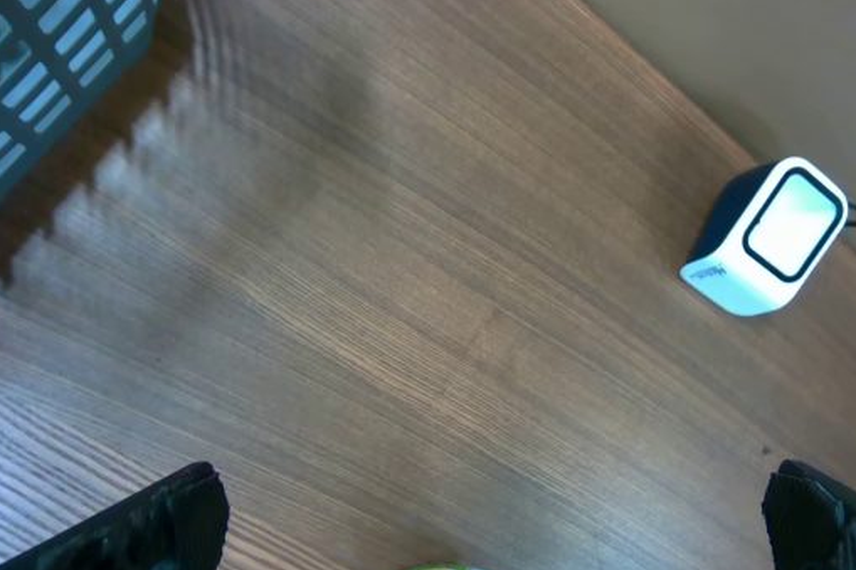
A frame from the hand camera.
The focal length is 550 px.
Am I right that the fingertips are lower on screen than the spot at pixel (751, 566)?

Nope.

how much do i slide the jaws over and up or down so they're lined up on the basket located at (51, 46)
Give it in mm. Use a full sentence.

In the wrist camera view, aligning the jaws with the basket located at (51, 46) takes a move of 220 mm to the left and 67 mm up.

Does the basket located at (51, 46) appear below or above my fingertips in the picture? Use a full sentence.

In the picture, the basket located at (51, 46) is above the fingertips.

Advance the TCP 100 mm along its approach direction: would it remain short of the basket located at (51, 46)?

Yep.

